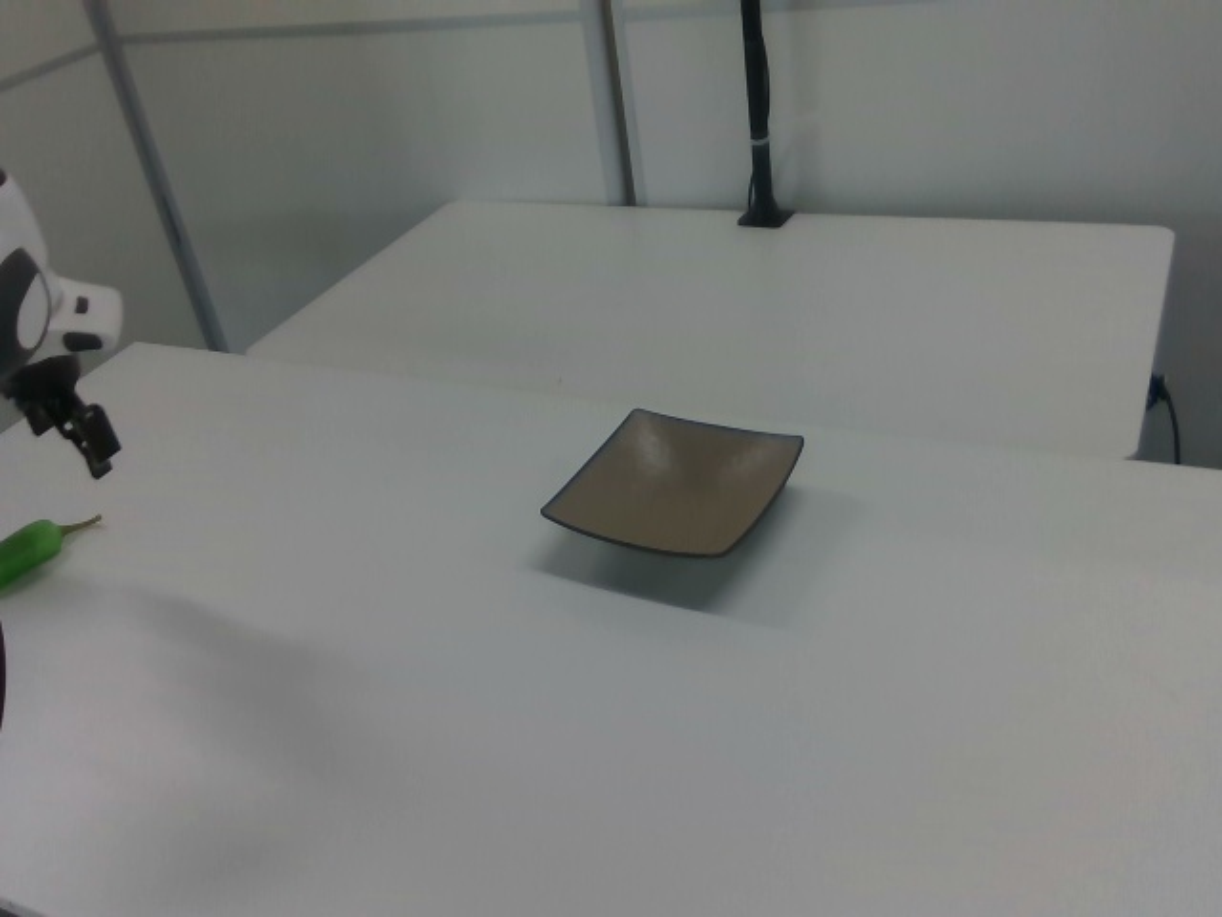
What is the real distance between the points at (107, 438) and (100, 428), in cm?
1.9
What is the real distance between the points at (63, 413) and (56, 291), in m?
0.134
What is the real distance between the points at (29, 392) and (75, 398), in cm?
4.5
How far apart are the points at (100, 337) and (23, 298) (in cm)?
12.4
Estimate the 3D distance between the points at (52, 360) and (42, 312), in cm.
11.4
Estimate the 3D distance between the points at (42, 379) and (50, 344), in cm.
5.0
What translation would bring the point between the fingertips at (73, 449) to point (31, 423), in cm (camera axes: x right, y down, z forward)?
-4.0, -2.8, -0.8
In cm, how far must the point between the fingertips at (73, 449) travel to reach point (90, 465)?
5.6
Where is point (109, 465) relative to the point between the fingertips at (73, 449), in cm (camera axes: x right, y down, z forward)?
4.9, 1.6, -2.6
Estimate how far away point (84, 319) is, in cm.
105.9
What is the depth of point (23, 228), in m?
0.977
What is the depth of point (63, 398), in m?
1.114
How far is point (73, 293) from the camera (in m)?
1.073
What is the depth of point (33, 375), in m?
1.076
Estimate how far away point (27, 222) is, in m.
0.983
